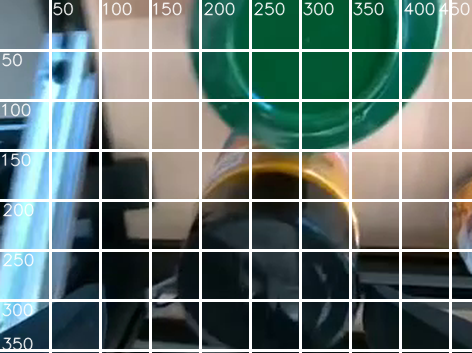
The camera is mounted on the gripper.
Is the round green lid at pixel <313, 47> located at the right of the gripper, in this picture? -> Yes
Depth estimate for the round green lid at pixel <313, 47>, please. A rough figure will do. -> 8 centimeters
